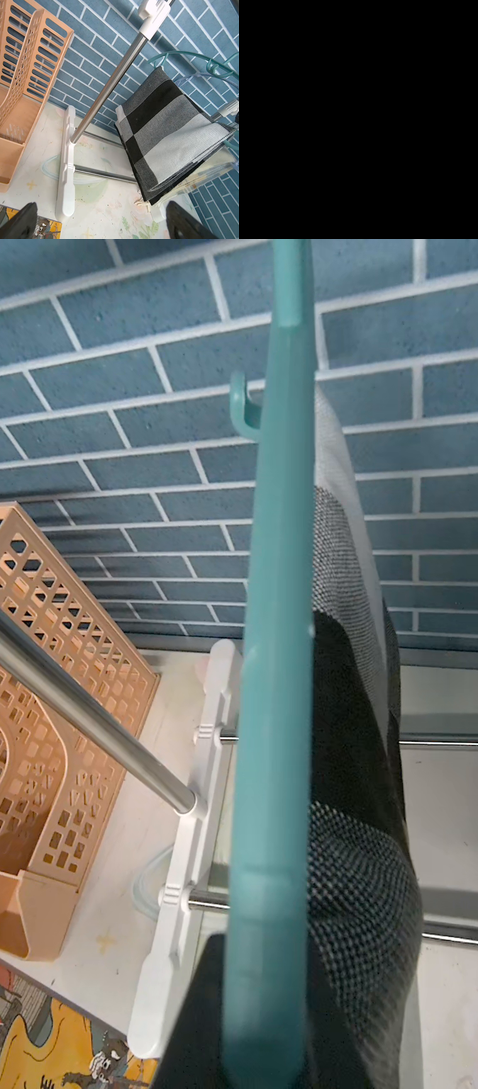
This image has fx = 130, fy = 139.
1. What's the approach distance from the fingertips to the grey-and-black check scarf located at (x=168, y=132)?
25.5cm
2. Is the grey-and-black check scarf located at (x=168, y=132) found on the right side of the jaws from the camera's view? True or false?
true
